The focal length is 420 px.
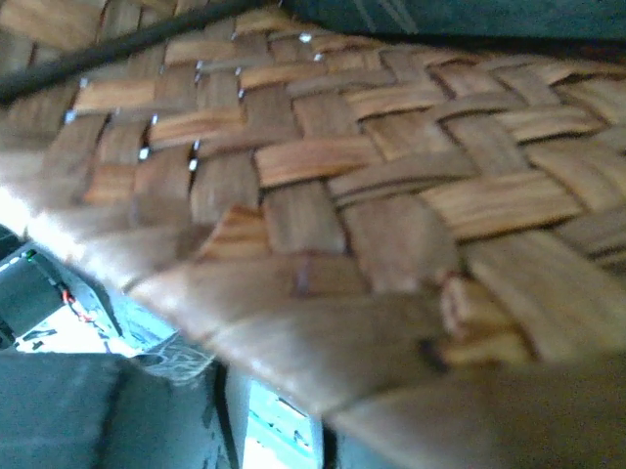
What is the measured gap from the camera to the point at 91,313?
0.386m

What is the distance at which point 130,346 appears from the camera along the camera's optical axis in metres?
0.386

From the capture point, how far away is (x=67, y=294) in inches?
15.33

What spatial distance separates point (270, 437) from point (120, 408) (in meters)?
0.285

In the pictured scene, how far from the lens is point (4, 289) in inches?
14.15

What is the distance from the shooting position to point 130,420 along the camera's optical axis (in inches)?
1.63

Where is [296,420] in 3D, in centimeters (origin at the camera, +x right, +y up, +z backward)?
(-1.0, -11.0, -24.8)

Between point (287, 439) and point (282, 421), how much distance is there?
0.018 meters

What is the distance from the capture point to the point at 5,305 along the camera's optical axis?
0.356 metres

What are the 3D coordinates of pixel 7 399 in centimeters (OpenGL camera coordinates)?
(-2.4, -1.3, -3.1)

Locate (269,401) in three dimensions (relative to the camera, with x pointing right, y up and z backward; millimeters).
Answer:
(-27, -102, -257)

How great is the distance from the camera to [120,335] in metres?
0.381

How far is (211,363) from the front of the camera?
0.069m

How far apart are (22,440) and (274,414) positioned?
0.256 meters

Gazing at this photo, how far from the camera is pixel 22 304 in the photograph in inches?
14.38

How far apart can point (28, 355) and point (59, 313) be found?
1.392 ft
